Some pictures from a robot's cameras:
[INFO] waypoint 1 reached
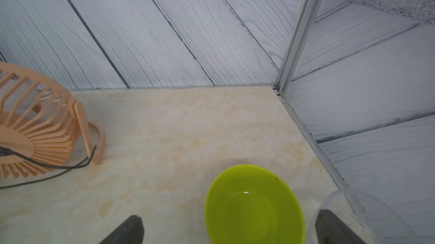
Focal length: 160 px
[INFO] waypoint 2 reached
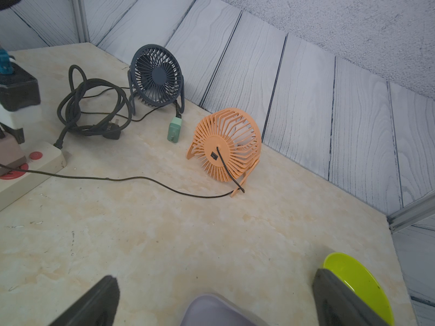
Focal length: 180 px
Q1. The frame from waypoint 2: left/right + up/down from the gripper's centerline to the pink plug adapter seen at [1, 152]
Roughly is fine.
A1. 27cm to the left and 0cm up

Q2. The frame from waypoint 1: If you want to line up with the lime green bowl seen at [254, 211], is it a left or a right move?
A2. right

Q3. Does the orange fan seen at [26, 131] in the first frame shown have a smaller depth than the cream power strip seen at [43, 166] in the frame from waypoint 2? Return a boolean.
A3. true

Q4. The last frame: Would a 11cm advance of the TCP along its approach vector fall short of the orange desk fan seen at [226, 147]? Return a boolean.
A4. true

